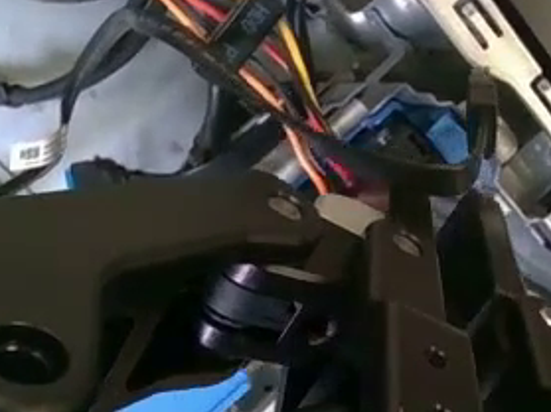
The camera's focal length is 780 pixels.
does the camera sit more than 7.9 inches from the spot at (x=433, y=332)
(Y/N)
N.
What's the depth of the spot at (x=409, y=355) in this frame?
Around 3.4 inches.
Going by depth from the camera, is the spot at (x=415, y=148) the nearer one relative to the spot at (x=109, y=93)? (Y/N)
Y.
